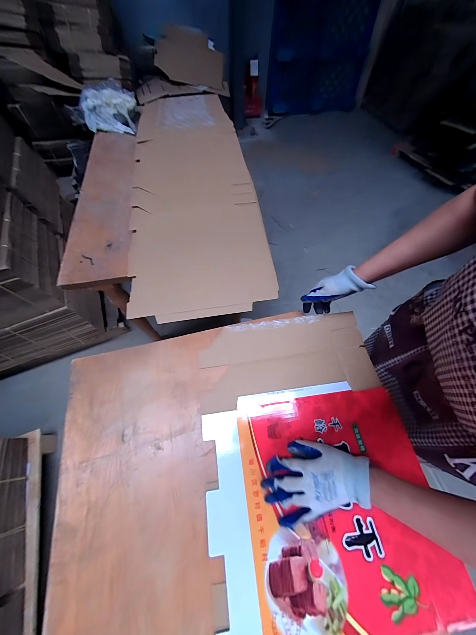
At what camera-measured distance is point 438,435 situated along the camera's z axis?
0.410m

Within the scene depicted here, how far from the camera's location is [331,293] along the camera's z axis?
494mm

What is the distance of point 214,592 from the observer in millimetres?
344

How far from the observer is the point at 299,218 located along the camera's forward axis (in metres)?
2.029

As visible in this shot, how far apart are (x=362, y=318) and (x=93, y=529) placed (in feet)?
5.048

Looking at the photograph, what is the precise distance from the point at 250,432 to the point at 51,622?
40.6 cm

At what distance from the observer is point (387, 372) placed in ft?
1.694

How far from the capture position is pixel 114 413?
46.9 centimetres

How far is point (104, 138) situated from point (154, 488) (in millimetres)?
1387

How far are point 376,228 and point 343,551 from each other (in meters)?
2.206

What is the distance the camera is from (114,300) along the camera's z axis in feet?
2.796

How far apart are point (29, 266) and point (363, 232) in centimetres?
224.2

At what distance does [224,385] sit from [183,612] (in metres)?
0.342

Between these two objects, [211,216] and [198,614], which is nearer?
[198,614]

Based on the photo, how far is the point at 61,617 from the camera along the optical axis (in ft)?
1.096

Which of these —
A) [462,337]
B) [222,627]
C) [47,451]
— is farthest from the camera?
[47,451]

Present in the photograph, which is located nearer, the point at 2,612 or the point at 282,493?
the point at 282,493

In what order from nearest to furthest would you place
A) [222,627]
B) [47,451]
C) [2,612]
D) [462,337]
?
[462,337] < [222,627] < [2,612] < [47,451]

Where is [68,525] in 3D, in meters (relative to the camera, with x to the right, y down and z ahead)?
(-0.298, 0.367, 0.383)

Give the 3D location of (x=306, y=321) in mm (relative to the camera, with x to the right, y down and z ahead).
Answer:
(178, 11, 565)

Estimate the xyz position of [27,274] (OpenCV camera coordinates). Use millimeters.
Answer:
(-820, -168, 849)

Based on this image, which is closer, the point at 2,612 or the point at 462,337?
the point at 462,337

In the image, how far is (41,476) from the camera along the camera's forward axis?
97.2 cm
